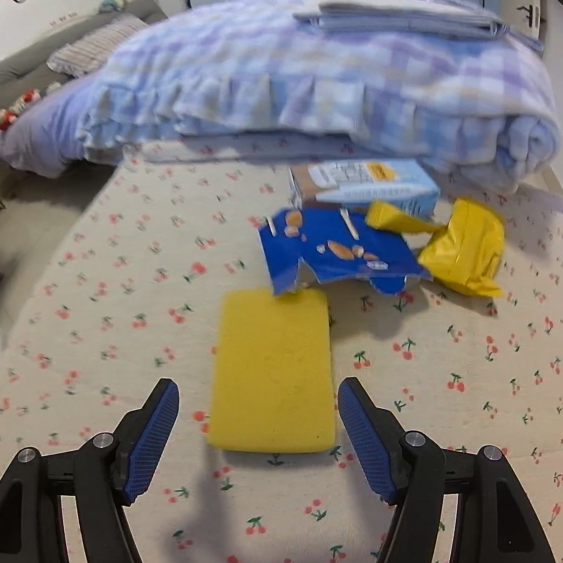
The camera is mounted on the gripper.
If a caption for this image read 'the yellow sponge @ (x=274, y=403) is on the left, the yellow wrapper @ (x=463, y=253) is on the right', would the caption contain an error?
no
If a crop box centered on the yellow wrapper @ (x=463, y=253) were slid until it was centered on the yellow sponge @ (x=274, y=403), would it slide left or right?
left
